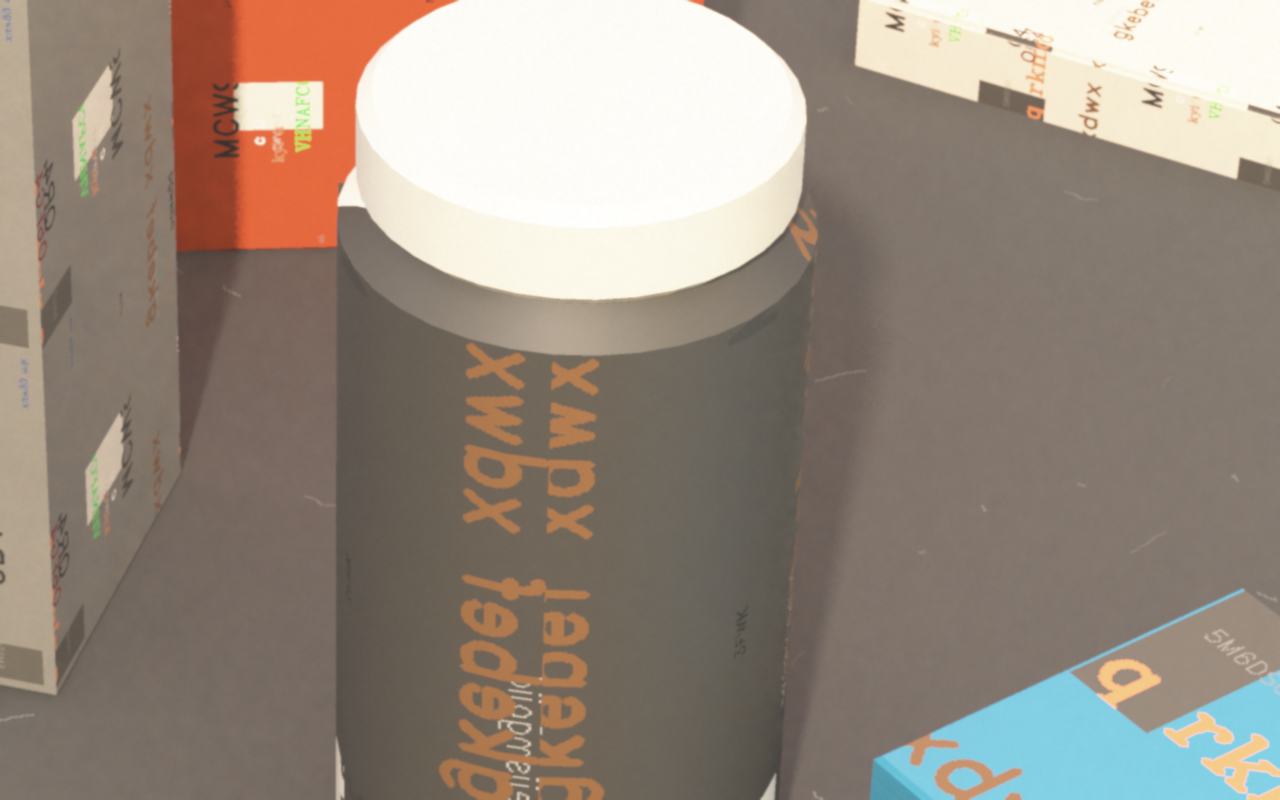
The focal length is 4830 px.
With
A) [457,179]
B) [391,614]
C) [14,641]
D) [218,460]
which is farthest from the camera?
[218,460]

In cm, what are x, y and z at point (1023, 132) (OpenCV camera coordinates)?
(7.0, -4.9, 88.2)

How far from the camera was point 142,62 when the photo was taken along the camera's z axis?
726 mm

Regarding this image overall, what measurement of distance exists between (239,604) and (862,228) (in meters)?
0.15

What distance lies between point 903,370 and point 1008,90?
88 millimetres

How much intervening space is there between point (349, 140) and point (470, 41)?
18.8 centimetres

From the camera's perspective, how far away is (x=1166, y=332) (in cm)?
83.1

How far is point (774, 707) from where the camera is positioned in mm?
680

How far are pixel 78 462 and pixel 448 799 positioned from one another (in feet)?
0.32

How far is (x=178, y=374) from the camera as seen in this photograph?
2.542 ft

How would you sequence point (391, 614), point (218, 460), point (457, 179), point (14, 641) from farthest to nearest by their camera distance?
1. point (218, 460)
2. point (14, 641)
3. point (391, 614)
4. point (457, 179)

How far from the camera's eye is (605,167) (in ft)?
2.03

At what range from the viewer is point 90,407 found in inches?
28.75

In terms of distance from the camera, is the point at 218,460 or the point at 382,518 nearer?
the point at 382,518

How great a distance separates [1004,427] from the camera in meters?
0.81

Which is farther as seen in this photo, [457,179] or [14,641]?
[14,641]

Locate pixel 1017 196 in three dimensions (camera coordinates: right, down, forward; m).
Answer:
(0.068, -0.036, 0.865)

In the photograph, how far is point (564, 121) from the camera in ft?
2.06

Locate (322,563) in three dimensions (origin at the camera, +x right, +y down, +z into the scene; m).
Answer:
(-0.051, 0.026, 0.769)

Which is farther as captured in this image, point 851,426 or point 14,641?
point 851,426

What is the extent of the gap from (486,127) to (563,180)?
16 mm

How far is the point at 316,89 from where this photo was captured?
0.82 m

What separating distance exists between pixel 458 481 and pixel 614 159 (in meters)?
0.05
